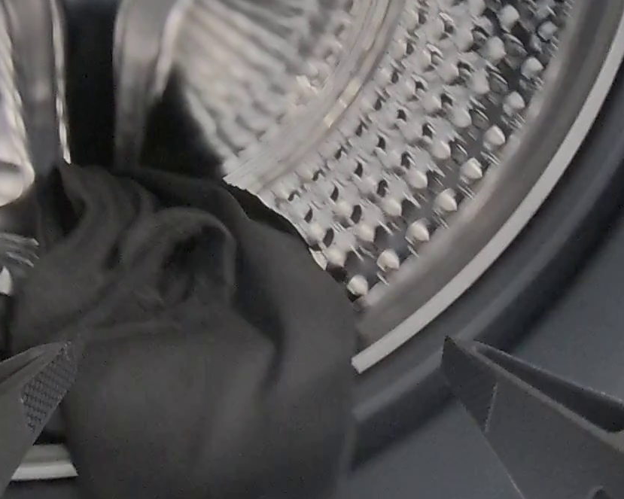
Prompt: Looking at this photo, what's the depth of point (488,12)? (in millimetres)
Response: 206

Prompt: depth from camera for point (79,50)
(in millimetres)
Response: 188

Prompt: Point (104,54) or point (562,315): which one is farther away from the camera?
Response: point (104,54)

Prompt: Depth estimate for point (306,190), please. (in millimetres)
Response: 294

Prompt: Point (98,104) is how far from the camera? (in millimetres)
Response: 218

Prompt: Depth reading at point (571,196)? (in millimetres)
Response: 121

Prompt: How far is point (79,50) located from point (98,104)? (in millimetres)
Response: 39

